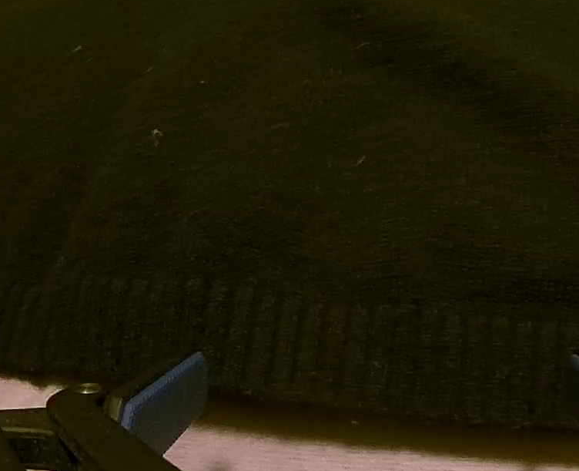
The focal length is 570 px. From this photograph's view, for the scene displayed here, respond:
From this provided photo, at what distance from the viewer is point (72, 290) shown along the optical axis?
0.218 meters

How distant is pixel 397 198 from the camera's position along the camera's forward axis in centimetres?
20.6

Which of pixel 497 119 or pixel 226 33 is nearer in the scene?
pixel 497 119

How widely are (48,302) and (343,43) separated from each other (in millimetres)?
172

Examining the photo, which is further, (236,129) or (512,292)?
(236,129)

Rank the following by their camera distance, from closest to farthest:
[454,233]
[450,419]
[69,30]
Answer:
1. [450,419]
2. [454,233]
3. [69,30]

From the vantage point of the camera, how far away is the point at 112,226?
0.224 metres

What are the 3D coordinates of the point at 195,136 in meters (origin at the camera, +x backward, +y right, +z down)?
(-0.234, -0.039, -0.041)

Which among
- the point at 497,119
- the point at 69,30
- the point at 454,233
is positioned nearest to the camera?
the point at 454,233

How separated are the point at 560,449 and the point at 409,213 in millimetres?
98

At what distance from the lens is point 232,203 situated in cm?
21.6

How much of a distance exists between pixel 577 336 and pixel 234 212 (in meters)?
0.130

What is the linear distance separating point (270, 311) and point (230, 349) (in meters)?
0.019

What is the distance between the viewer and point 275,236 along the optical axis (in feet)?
0.681

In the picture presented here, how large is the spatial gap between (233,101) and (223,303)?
3.58 inches

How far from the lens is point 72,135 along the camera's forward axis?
0.259 metres

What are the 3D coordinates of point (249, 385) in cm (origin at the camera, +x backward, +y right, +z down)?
(-18.6, -1.4, 4.9)

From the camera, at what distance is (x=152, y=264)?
21.4cm

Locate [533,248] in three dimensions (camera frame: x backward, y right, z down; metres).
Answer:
(-0.185, 0.084, 0.005)

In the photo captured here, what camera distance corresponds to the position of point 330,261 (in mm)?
200

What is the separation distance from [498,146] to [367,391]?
0.107 metres

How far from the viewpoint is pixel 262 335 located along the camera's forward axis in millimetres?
193

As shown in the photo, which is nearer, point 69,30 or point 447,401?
point 447,401
